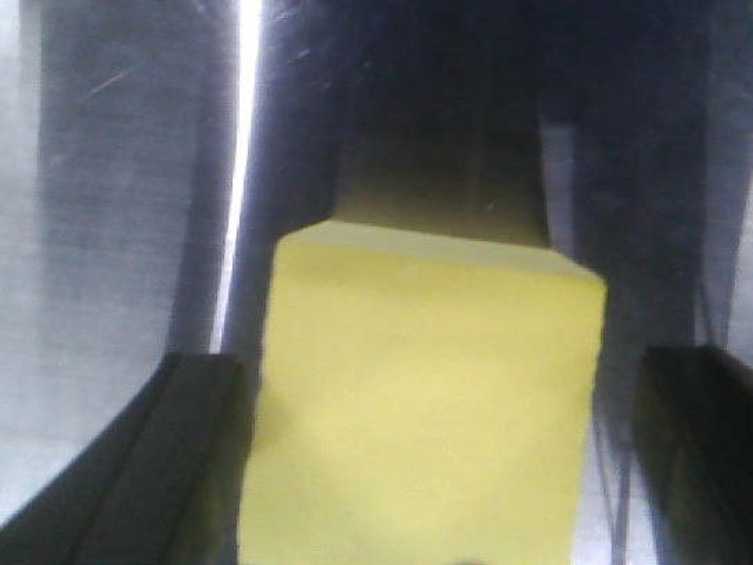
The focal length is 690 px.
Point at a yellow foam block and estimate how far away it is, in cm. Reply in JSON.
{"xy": [425, 398], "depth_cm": 10.7}
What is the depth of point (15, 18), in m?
0.180
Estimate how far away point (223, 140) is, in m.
0.184
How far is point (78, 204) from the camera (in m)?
0.185
